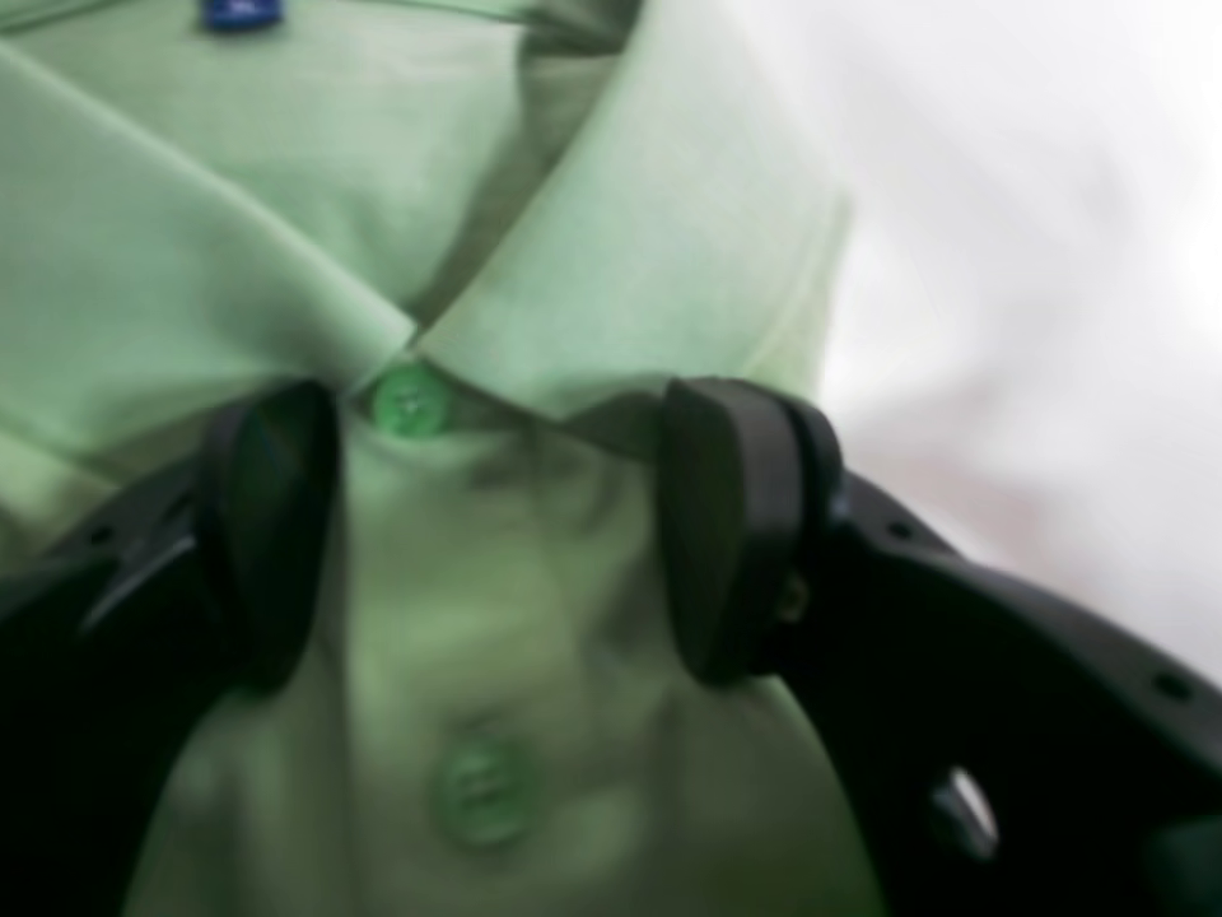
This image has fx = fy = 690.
On the screen, to get to the shirt near (451, 199), which vertical direction does the green button near (411, 392) need to take?
Up.

Camera stays still; the green button near (411, 392) moves. Right or left to be horizontally centred?
Right.

